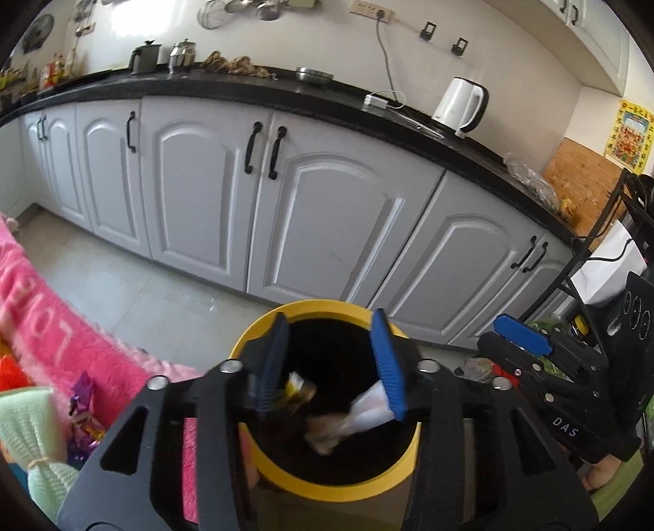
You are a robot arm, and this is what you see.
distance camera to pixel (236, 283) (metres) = 0.82
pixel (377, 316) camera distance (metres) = 0.11
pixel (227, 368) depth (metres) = 0.08
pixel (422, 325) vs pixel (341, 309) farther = pixel (422, 325)
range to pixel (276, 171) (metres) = 0.55
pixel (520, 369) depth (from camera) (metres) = 0.12
